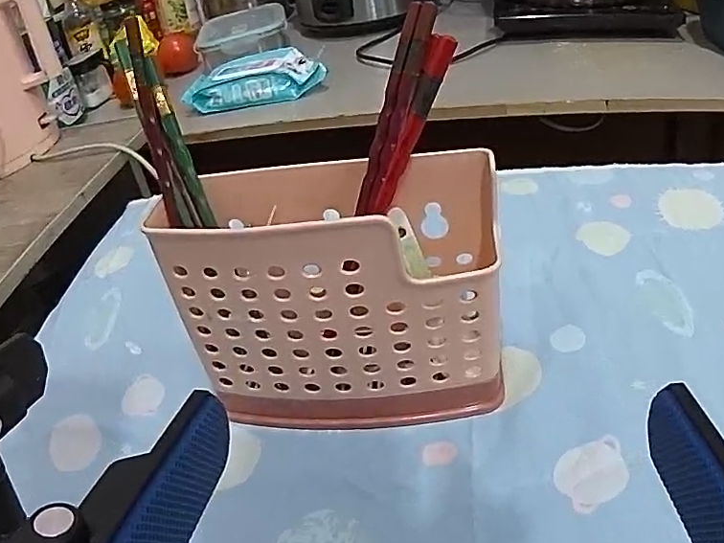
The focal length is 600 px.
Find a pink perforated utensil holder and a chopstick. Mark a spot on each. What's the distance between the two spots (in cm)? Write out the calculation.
Pink perforated utensil holder: at (301, 306), depth ≈ 30.0 cm
Chopstick: at (418, 21), depth ≈ 29.3 cm
Gap across the image ≈ 15.9 cm
Depth gap = 30.0 − 29.3 = 0.7 cm
Distance = √(gap across the image² + depth gap²) = √(15.9² + 0.7²) = 15.9 cm
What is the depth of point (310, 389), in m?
0.34
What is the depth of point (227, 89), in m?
0.73
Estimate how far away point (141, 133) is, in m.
0.67
